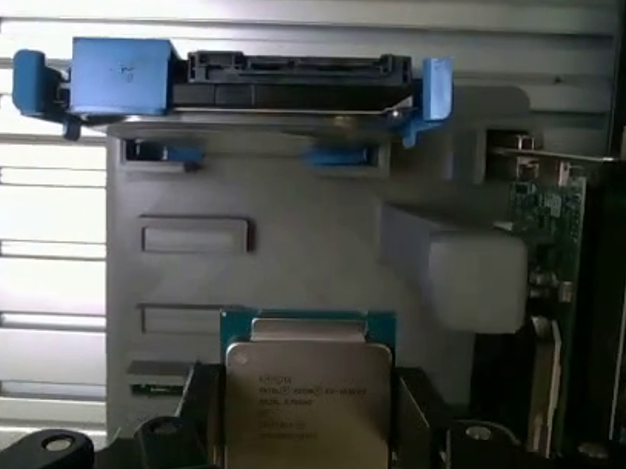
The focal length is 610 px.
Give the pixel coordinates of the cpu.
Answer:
(306,375)

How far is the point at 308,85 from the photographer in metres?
0.163

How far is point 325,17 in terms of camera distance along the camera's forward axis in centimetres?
31.2

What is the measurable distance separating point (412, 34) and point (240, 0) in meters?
0.091

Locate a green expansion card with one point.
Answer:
(549, 229)

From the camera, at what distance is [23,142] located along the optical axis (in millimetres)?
310

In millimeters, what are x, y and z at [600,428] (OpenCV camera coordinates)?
(150, 101, 334)

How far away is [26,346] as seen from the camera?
1.059 feet

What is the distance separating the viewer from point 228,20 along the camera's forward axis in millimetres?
309

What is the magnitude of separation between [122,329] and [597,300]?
247 millimetres

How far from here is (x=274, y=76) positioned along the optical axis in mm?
163

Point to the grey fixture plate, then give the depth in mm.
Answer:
(273, 199), 313 mm

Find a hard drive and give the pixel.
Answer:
(243,91)

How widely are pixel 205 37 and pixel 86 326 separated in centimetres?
16.9

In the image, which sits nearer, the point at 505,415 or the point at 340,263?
the point at 505,415

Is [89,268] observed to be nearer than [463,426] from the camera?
No

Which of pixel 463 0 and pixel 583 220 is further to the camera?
pixel 463 0

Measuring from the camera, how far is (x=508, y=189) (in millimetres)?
299

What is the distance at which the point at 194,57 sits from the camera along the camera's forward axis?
16.2cm

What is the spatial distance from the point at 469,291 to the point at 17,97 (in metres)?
0.137

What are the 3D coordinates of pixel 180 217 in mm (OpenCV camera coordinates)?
(-69, -9, 311)
